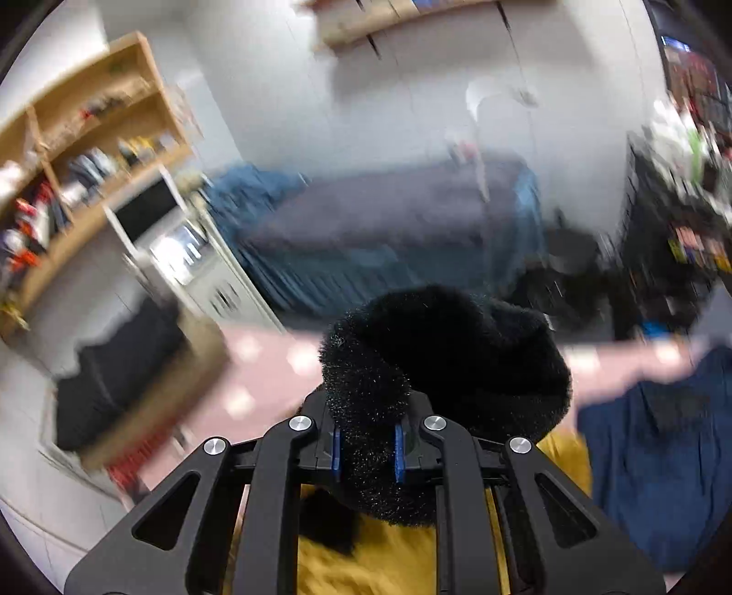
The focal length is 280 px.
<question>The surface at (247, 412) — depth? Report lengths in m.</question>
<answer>0.55 m</answer>
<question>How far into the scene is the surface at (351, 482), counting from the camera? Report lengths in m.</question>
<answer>0.08 m</answer>
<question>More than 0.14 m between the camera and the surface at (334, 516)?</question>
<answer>yes</answer>
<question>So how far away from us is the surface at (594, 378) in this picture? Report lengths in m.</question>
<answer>0.33 m</answer>
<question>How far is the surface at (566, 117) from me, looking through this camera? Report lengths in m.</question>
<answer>0.79 m</answer>
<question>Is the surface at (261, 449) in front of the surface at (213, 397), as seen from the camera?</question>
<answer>yes</answer>
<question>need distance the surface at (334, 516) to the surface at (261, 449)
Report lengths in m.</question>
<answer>0.35 m</answer>
